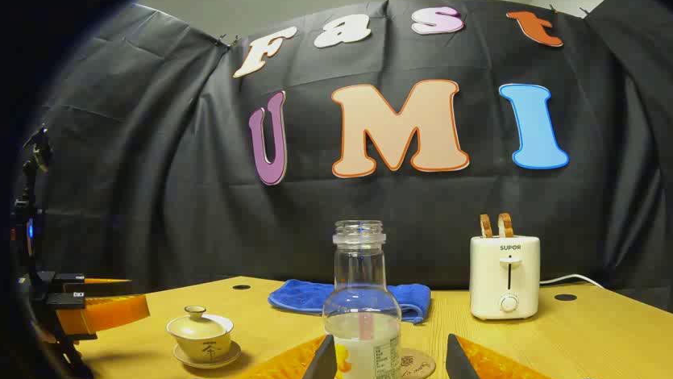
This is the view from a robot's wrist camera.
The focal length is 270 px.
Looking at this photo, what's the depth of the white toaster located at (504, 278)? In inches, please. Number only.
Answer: 12.1
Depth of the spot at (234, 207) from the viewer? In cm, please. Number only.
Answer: 90.9
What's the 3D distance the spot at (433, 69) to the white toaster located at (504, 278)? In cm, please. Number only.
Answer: 65.8
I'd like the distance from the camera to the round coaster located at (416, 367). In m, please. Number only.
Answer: 0.208
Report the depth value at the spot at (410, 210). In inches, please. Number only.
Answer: 24.2
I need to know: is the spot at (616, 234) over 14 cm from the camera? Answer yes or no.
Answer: Yes.
